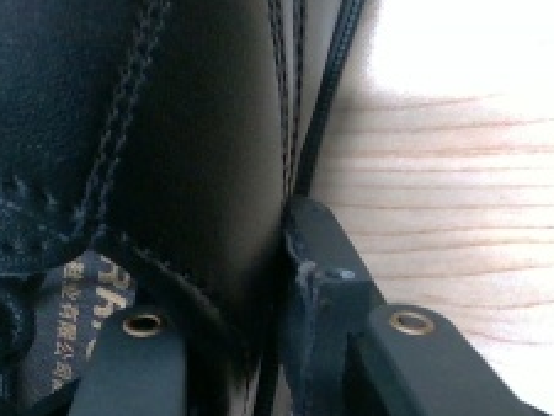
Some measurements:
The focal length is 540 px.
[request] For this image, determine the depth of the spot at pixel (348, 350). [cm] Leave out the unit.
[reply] 8.0
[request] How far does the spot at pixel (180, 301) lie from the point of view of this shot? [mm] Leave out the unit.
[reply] 71
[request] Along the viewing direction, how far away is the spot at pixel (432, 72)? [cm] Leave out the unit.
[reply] 12.7
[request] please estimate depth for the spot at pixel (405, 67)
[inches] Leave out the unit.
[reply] 5.1
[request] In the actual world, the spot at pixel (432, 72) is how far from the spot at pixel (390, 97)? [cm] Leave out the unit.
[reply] 1.0
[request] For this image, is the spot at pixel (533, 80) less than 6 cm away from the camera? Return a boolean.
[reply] False
